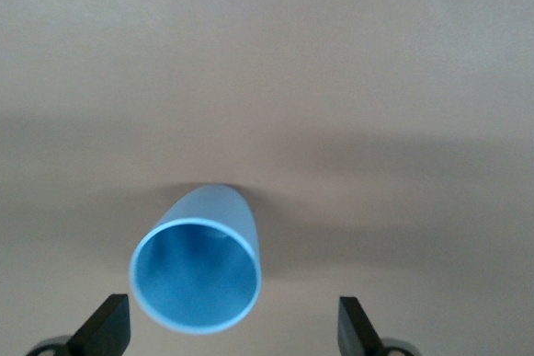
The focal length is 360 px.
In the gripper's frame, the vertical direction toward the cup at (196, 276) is down.
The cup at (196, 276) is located 11.1 centimeters from the end effector's fingertips.
